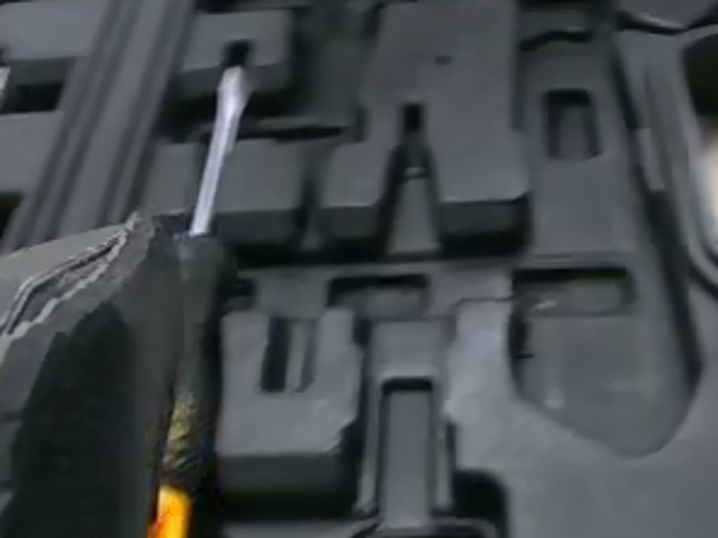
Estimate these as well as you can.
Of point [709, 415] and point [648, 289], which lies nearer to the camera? Point [709, 415].
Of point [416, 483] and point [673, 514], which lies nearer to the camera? Point [673, 514].
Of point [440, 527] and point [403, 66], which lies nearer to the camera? Point [440, 527].
